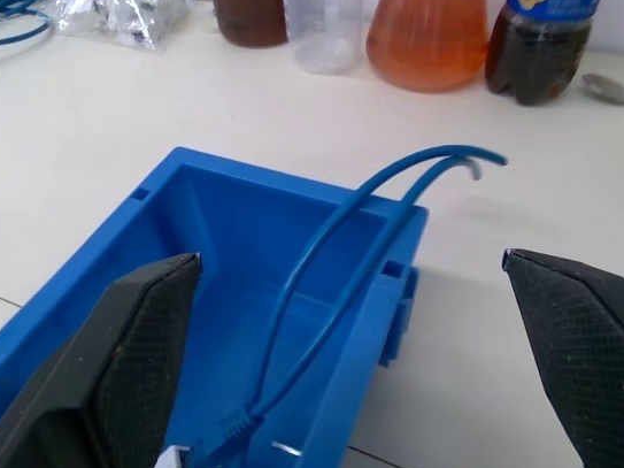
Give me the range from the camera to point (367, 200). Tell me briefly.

The z-distance from the camera to point (367, 200) is 18.7 centimeters.

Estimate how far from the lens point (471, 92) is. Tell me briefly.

The distance between the lens and point (471, 92) is 39.6 centimeters.

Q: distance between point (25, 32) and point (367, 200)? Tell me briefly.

Point (367, 200) lies at a distance from point (25, 32) of about 52.4 centimeters.

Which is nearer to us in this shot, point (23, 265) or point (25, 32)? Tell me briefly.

Out of point (23, 265) and point (25, 32), closest to the camera is point (23, 265).

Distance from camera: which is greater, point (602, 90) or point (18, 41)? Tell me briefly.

For point (602, 90) versus point (18, 41), the deeper object is point (18, 41).

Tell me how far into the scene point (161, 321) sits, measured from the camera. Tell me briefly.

The estimated depth of point (161, 321) from the camera is 7.8 centimeters.

